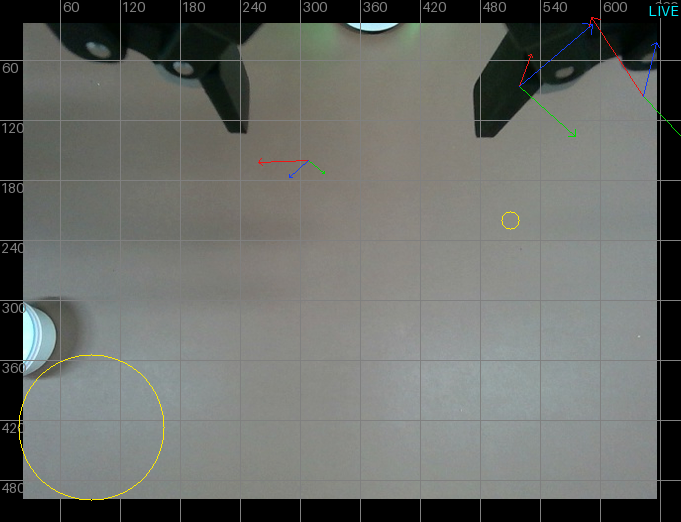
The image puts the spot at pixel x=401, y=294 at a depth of 0.575m.
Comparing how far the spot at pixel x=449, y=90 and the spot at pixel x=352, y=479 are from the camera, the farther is the spot at pixel x=449, y=90.
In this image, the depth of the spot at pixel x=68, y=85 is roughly 0.642m.
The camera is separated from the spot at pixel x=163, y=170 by 0.614m.
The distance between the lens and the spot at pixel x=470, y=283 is 0.577m.
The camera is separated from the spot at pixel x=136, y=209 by 0.602m.
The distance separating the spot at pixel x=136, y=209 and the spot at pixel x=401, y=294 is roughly 0.434m.
